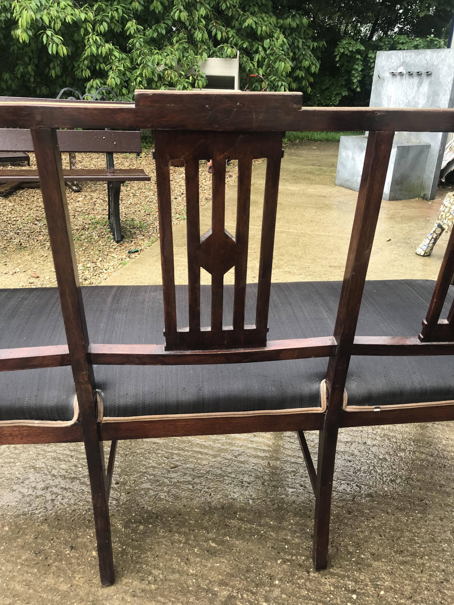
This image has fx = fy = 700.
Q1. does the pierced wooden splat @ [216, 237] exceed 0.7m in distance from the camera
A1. Yes

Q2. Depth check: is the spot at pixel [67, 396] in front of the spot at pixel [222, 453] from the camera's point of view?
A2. Yes

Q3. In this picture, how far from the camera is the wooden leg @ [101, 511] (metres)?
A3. 1.51m

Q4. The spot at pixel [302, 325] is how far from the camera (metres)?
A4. 1.62m

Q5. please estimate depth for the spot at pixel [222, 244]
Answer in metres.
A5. 1.28m

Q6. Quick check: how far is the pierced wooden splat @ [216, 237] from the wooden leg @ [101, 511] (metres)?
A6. 0.67m

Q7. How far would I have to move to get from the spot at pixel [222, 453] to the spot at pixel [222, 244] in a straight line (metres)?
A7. 0.95m

